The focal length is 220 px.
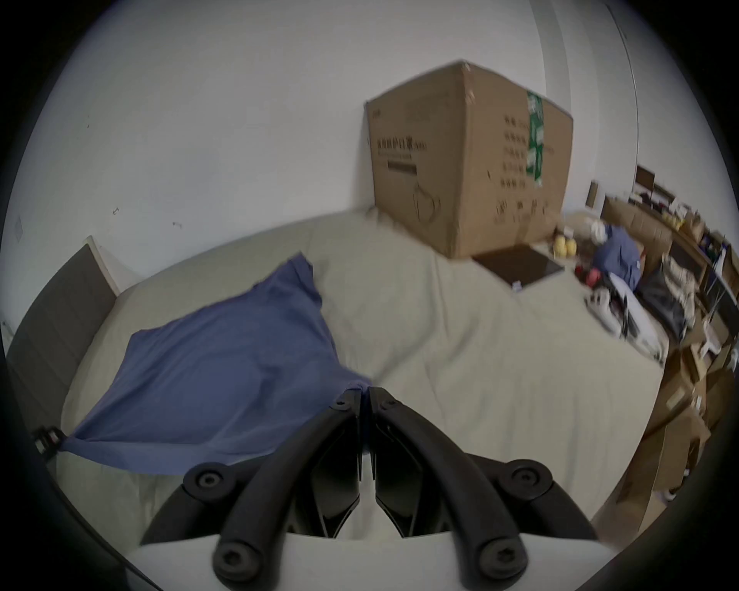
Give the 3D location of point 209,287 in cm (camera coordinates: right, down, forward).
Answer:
(-47.8, -2.4, 54.1)

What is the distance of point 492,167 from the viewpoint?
0.396 m

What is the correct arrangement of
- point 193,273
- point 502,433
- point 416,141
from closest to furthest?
point 502,433
point 416,141
point 193,273

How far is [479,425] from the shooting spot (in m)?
0.231

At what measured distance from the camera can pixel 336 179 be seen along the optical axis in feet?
2.843

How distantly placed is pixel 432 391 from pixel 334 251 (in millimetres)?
474

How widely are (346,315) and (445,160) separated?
16.36 inches

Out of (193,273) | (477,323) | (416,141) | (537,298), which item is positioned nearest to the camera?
(477,323)

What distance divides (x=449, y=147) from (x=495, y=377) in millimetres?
472

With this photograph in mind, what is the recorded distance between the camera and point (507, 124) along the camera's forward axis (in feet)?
1.085

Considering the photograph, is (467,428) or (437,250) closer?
(467,428)

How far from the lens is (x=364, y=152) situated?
829 mm

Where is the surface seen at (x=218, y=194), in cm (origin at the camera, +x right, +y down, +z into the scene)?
(-63.0, -42.5, 71.0)

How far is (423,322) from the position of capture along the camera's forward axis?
38.3 centimetres

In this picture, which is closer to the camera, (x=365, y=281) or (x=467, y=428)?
(x=467, y=428)

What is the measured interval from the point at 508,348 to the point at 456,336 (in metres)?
0.095

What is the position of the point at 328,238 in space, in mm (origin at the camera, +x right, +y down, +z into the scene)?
(-137, -192, 704)

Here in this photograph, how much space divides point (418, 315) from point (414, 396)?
15.9 cm

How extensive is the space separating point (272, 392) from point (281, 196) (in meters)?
0.822

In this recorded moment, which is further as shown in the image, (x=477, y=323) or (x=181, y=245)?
(x=181, y=245)

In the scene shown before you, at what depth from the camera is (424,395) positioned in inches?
10.87

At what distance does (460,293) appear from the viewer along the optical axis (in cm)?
43.5

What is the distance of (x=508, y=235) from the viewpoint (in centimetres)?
54.4
